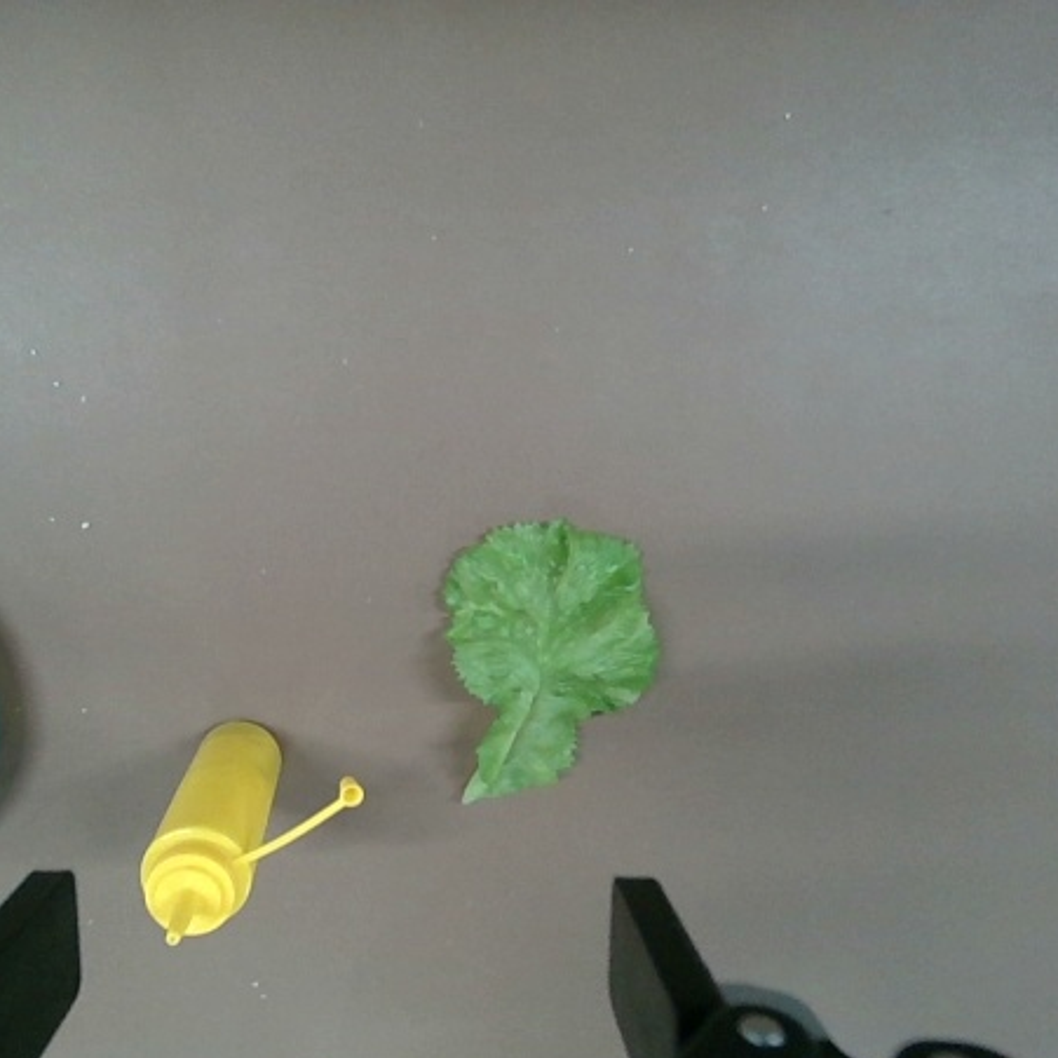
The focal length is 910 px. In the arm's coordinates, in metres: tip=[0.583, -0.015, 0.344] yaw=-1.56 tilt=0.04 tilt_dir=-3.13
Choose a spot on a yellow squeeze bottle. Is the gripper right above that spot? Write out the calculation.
Yellow squeeze bottle: pixel (202, 857)
Where the gripper would land: (388, 576)
Error right in the image: about -0.077 m
Error up in the image: about -0.094 m
Image right, in the arm's axes = (cos(yaw), sin(yaw)) = (cos(-1.56), sin(-1.56)) = (0.011, -1.000)
Image up, in the arm's axes = (-sin(yaw), cos(yaw)) = (1.000, 0.011)
Move = error right * image right + error up * image up = -0.077 * (0.011, -1.000) + (-0.094) * (1.000, 0.011) = (-0.095, 0.076) m
Target = tip + move = (0.583, -0.015) + (-0.095, 0.076) = (0.488, 0.061) m
Distance to move = sqrt((-0.095)^2 + 0.076^2) = 0.122 m
Lined up (within 0.02 m)? 0.122 >= 0.02, so no
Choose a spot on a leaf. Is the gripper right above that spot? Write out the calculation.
Leaf: pixel (552, 634)
Where the gripper would land: (388, 576)
Error right in the image: about 0.090 m
Error up in the image: about -0.032 m
Image right, in the arm's axes = (cos(yaw), sin(yaw)) = (cos(-1.56), sin(-1.56)) = (0.011, -1.000)
Image up, in the arm's axes = (-sin(yaw), cos(yaw)) = (1.000, 0.011)
Move = error right * image right + error up * image up = 0.090 * (0.011, -1.000) + (-0.032) * (1.000, 0.011) = (-0.031, -0.090) m
Target = tip + move = (0.583, -0.015) + (-0.031, -0.090) = (0.552, -0.105) m
Distance to move = sqrt((-0.031)^2 + (-0.090)^2) = 0.095 m
Lined up (within 0.02 m)? 0.095 >= 0.02, so no
